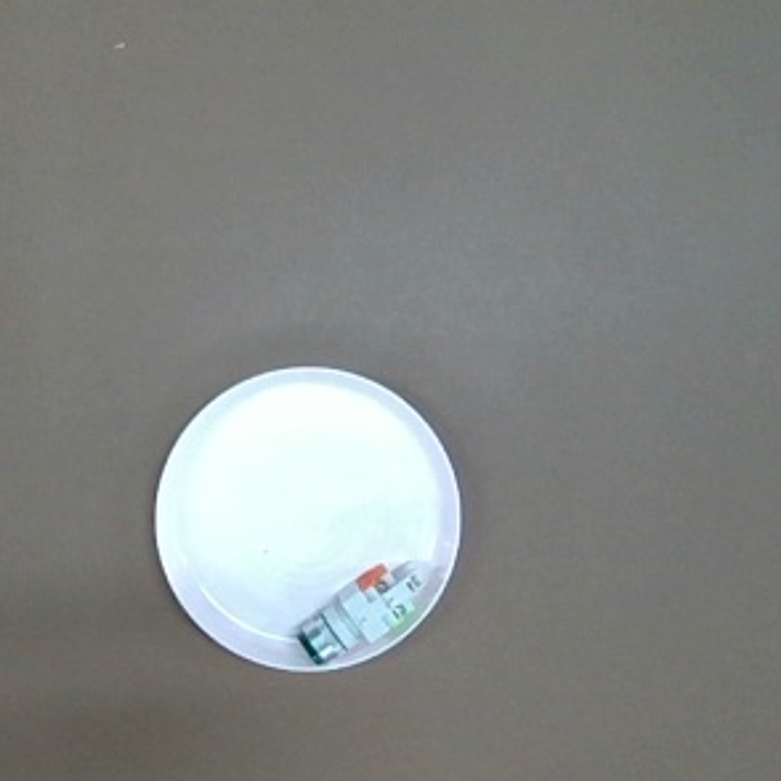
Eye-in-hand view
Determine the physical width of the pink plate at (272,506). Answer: Approximately 7.3 in
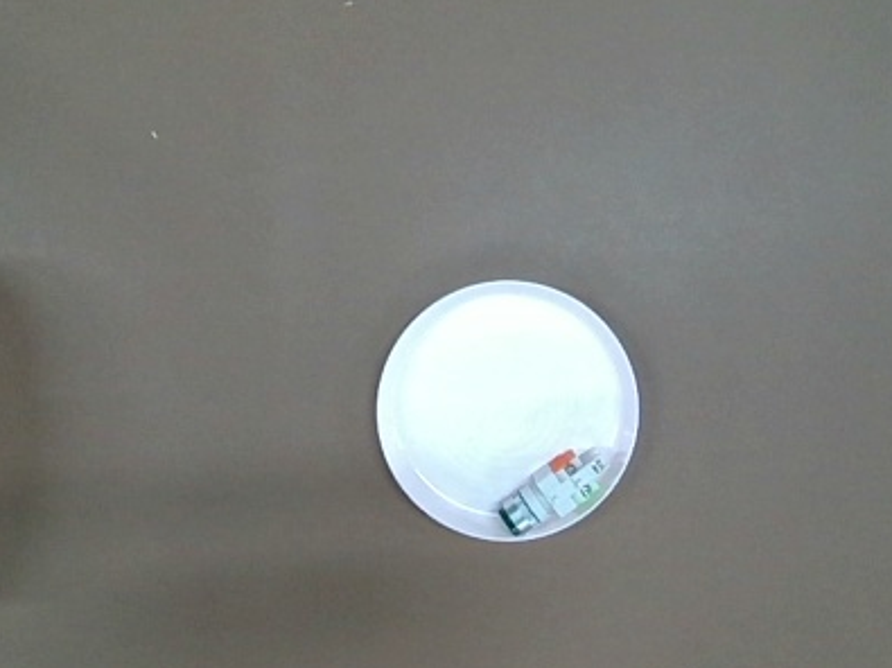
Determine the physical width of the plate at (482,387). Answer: Approximately 7.3 in
